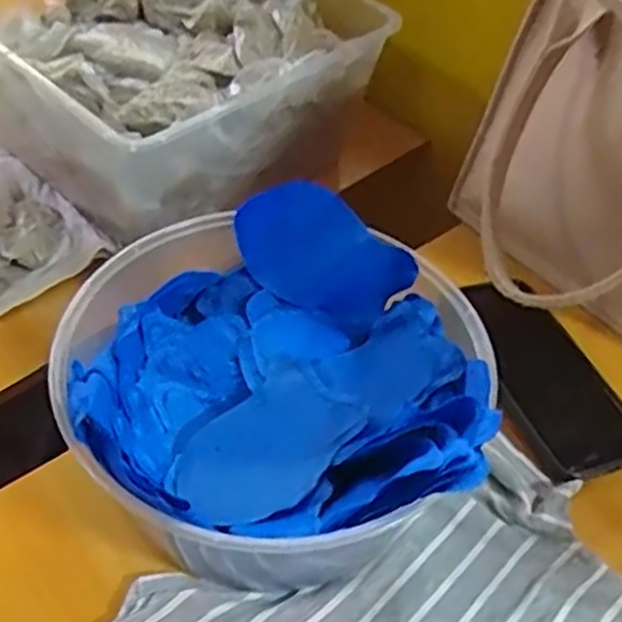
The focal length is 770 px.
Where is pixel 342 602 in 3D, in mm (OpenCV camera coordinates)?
(17, 159, 408)

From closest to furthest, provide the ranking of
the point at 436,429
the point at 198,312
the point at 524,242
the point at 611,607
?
the point at 436,429 < the point at 611,607 < the point at 198,312 < the point at 524,242

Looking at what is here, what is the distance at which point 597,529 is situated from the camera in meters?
0.458

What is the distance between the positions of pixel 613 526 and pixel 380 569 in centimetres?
14.8

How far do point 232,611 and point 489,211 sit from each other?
0.978ft

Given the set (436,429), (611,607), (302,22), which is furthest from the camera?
(302,22)

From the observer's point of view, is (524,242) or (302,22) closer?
(524,242)

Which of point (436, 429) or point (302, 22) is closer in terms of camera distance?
point (436, 429)

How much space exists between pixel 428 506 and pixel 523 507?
5.6 cm

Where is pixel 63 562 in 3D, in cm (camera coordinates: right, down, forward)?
(-14.5, 14.7, 43.4)

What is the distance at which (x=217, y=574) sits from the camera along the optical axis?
40.5 centimetres

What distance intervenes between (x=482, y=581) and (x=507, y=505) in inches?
2.01

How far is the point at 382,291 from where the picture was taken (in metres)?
0.472

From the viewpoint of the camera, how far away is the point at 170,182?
1.938 ft

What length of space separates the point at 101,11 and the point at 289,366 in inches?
18.16

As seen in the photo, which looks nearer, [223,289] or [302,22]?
[223,289]

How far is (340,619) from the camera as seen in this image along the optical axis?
1.319 feet

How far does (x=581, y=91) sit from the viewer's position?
50.6 centimetres

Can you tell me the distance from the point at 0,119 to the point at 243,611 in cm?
51.3

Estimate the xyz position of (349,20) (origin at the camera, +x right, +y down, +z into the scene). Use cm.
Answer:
(3.4, -26.4, 73.9)

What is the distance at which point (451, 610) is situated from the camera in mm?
415

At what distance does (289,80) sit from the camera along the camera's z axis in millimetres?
612

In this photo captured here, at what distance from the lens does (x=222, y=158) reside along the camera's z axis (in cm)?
61.7
